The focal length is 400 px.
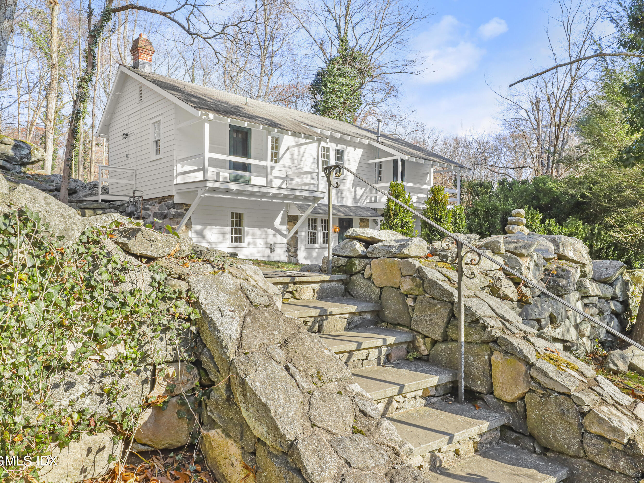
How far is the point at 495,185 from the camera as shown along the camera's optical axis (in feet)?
61.9

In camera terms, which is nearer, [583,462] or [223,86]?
[583,462]

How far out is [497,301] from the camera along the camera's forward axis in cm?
367

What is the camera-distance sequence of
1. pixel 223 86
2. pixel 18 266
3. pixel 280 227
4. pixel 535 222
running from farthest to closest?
1. pixel 223 86
2. pixel 280 227
3. pixel 535 222
4. pixel 18 266

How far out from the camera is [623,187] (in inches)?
424

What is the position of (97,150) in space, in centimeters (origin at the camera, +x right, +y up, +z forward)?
(-1357, 552, 2359)

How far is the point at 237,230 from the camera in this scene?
38.6ft

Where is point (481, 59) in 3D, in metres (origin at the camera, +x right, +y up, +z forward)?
(7.02, 8.04, 17.74)

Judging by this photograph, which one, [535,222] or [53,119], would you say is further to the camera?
[53,119]

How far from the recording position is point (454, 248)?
14.3ft

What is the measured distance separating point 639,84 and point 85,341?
9.02 m

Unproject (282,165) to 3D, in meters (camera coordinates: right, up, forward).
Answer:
(-1.28, 2.46, 12.77)

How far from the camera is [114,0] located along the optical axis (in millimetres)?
11319

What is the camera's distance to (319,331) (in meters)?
3.43

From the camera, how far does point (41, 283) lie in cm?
206

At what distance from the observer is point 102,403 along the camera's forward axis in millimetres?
2218

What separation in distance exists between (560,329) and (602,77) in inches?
380

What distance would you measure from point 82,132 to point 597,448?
19.9m

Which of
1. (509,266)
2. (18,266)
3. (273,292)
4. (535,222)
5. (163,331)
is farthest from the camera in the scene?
(535,222)

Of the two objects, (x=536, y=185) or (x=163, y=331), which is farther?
(x=536, y=185)

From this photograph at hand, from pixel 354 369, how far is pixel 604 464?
169cm

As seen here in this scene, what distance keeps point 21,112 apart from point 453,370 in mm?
22900

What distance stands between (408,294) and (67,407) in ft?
8.81
